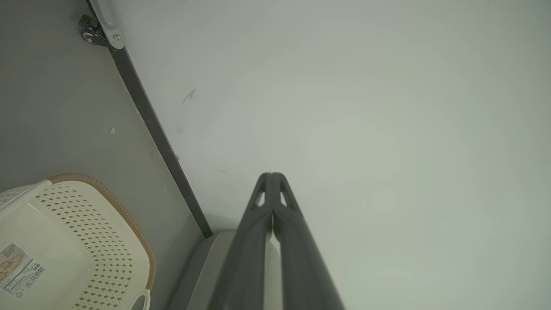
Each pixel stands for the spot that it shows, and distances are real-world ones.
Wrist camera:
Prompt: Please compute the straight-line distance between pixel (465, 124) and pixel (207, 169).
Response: 74 cm

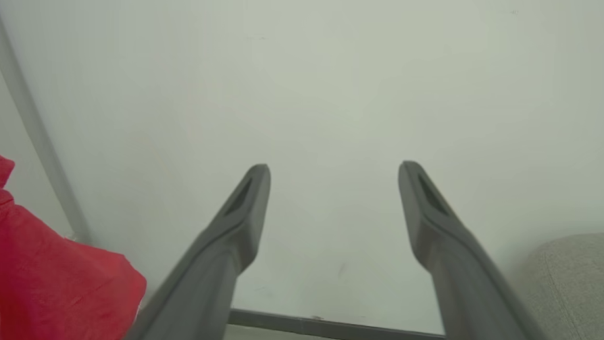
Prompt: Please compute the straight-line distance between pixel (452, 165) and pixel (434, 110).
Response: 9 cm

